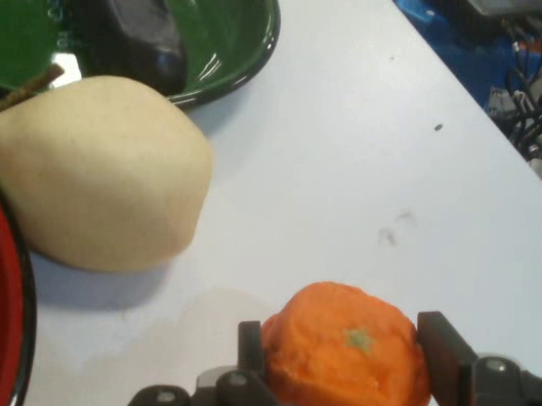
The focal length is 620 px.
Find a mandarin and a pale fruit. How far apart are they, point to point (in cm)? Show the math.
Mandarin: at (347, 362), depth ≈ 16.3 cm
Pale fruit: at (95, 174), depth ≈ 21.3 cm
Difference across the image ≈ 9.5 cm
Depth difference = 21.3 − 16.3 = 5.0 cm
Straight-line distance = √(difference across the image² + depth difference²) = √(9.5² + 5.0²) = 10.7 cm
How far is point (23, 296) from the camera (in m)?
0.201
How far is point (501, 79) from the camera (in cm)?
100.4
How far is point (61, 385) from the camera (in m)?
0.224
